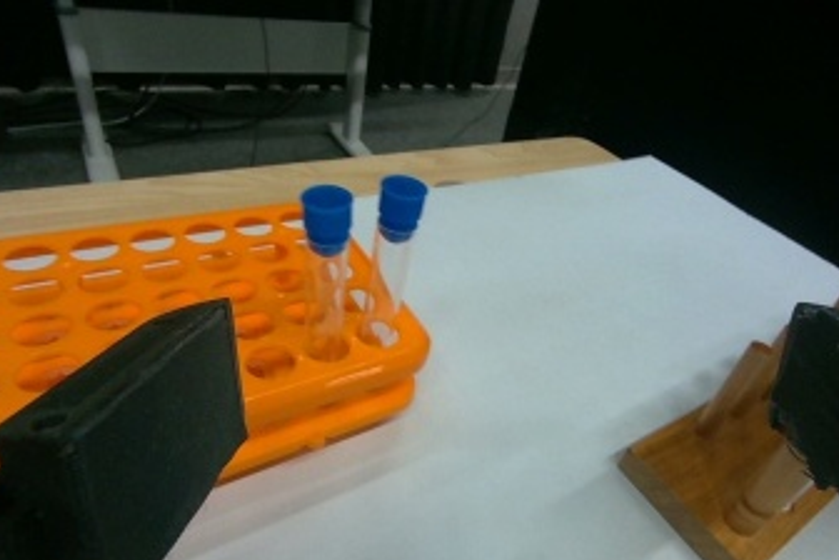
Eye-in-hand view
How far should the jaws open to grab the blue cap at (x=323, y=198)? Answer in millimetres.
14

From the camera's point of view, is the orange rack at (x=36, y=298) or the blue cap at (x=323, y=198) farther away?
orange rack

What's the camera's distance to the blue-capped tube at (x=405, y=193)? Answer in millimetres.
188

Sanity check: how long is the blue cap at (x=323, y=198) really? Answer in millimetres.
22

